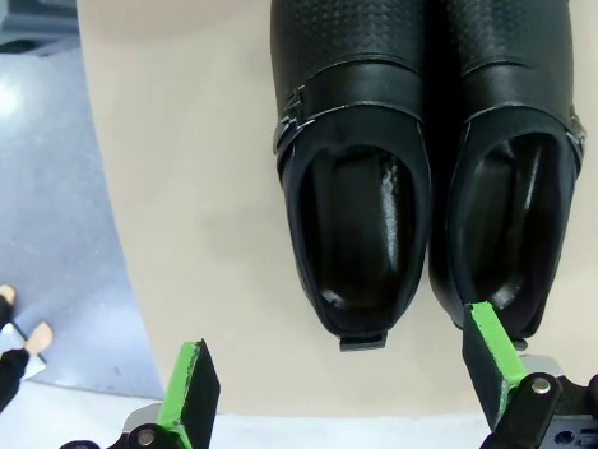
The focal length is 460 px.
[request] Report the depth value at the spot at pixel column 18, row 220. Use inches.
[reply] The spot at pixel column 18, row 220 sits about 55.1 in away.
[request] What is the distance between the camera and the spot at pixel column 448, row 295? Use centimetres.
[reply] Looks like 23.6 cm.
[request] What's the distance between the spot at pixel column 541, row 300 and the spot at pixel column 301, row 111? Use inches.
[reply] Roughly 6.2 in in a straight line.
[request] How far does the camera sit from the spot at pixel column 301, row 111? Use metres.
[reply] About 0.205 m from the camera.
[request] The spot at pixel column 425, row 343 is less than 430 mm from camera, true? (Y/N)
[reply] Y
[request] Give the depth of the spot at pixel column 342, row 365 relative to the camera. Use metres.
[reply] I'd say 0.344 m.
